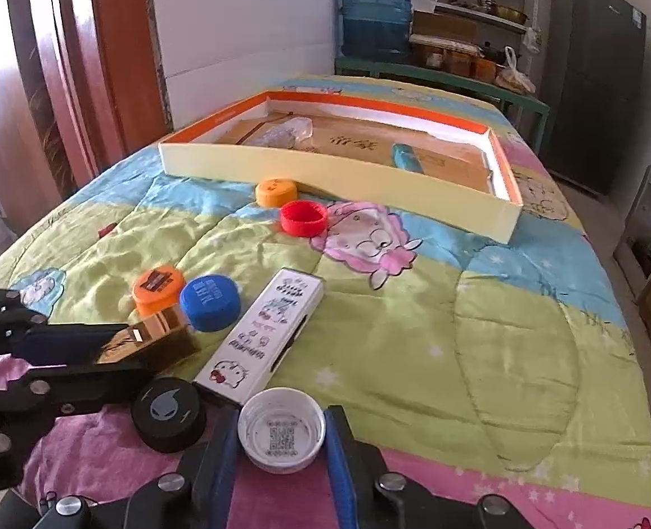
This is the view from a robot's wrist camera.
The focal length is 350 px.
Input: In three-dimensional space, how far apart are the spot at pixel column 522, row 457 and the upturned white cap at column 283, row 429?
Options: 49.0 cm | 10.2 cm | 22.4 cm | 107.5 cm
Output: 10.2 cm
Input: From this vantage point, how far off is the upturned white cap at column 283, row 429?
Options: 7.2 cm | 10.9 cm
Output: 10.9 cm
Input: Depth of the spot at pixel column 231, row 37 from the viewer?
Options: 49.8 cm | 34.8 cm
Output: 49.8 cm
